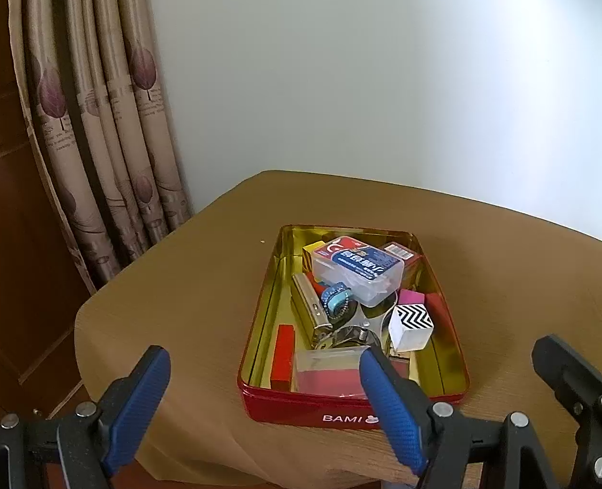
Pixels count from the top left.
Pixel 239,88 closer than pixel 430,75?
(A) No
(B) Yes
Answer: (A) No
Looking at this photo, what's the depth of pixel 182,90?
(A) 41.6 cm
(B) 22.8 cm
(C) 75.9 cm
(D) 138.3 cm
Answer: (C) 75.9 cm
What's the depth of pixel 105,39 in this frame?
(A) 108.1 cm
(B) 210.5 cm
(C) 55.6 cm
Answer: (C) 55.6 cm
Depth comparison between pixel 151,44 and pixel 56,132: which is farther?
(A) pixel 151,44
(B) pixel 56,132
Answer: (A) pixel 151,44
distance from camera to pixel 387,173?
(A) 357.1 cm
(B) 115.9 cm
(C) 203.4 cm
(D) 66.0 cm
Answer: (D) 66.0 cm
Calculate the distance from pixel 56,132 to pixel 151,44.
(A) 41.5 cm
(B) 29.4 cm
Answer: (A) 41.5 cm
